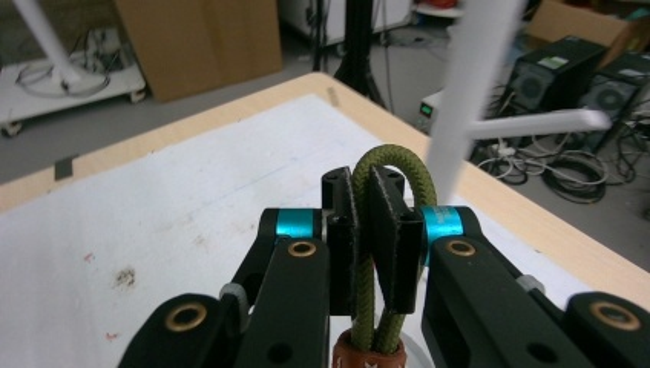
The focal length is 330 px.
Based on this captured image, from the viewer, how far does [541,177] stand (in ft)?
4.330

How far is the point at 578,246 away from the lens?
335mm

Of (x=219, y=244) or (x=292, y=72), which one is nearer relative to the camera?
(x=219, y=244)

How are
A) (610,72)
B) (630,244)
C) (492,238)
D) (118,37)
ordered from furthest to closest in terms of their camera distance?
1. (118,37)
2. (610,72)
3. (630,244)
4. (492,238)

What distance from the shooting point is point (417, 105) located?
1.735 meters

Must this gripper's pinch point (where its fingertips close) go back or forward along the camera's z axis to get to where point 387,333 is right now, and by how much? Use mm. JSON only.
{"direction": "back", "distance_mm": 25}

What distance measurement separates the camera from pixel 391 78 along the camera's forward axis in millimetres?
1938

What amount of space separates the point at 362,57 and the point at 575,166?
974 mm

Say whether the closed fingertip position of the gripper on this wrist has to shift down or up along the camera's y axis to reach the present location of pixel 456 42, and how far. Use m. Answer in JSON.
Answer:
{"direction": "up", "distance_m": 0.065}

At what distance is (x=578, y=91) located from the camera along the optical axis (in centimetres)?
140.4

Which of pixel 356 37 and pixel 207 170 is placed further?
pixel 356 37

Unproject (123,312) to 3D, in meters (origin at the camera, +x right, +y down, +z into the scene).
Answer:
(-0.175, 0.112, 0.288)

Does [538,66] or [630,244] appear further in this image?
[538,66]

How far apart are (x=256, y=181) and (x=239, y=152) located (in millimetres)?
64

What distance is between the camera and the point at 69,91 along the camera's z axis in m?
1.695

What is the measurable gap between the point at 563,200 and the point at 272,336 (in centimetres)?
149.0

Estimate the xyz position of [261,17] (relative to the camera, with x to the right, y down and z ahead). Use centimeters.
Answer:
(-32.9, -86.4, 172.7)

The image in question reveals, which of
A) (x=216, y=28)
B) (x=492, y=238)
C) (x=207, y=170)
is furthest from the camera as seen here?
(x=216, y=28)

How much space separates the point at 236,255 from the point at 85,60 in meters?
2.123

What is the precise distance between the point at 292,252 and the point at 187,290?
0.277 metres

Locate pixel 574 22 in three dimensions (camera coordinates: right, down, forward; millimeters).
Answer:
(1443, -933, 1912)

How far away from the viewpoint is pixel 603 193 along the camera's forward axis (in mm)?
1221

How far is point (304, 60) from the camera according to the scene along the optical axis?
7.022 ft

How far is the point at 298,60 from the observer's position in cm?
214.1

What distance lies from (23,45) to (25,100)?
1.787ft

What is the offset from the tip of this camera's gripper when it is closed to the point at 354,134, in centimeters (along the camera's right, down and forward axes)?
(3.4, -7.6, 35.9)

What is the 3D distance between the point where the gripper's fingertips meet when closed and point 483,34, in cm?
8.3
